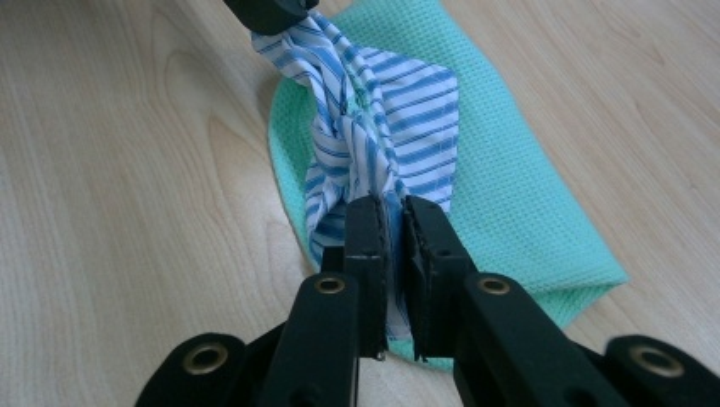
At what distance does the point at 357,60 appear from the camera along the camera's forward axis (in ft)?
0.40

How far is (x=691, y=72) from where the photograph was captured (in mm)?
249

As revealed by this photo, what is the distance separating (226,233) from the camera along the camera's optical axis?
0.477 feet

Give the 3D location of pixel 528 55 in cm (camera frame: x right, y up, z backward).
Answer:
(10.4, 9.1, -22.5)

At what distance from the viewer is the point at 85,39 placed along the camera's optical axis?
6.69 inches

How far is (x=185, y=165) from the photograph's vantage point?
15.4cm

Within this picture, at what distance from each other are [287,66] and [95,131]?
0.09m

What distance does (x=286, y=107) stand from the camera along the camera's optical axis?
0.17m

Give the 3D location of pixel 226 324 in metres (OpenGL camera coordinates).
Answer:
(-0.047, -0.044, -0.132)

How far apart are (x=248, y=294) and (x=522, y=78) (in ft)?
0.62

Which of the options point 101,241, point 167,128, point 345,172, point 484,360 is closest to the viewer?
point 484,360

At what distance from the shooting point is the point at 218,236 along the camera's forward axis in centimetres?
14.4

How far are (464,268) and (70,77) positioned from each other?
0.18 meters

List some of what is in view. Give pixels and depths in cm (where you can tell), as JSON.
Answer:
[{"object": "striped cloth", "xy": [382, 128]}, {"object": "green cloth", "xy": [510, 185], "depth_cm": 16.0}]

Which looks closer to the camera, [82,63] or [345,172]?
[345,172]

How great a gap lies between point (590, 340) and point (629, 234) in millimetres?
62

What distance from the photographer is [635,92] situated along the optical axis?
0.23m

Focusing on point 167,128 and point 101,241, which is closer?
point 101,241
